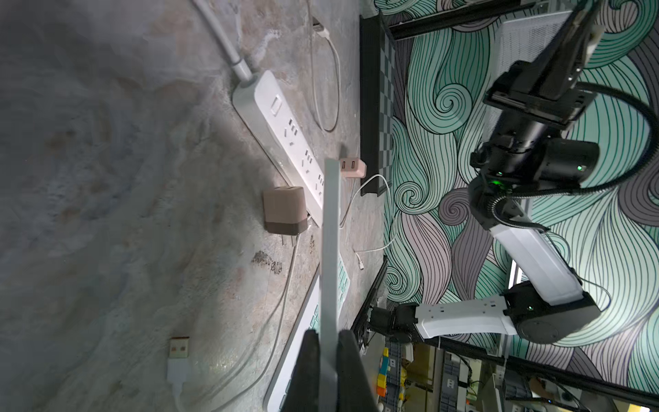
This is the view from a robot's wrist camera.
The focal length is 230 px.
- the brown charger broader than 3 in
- no
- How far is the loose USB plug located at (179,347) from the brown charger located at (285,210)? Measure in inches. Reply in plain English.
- I'd say 5.2 in.
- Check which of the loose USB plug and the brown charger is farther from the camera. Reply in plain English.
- It's the brown charger.
